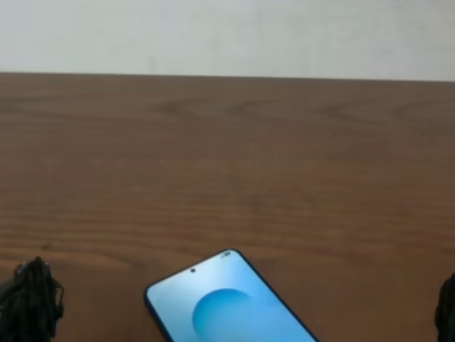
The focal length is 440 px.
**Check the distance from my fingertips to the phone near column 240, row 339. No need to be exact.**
about 19 centimetres

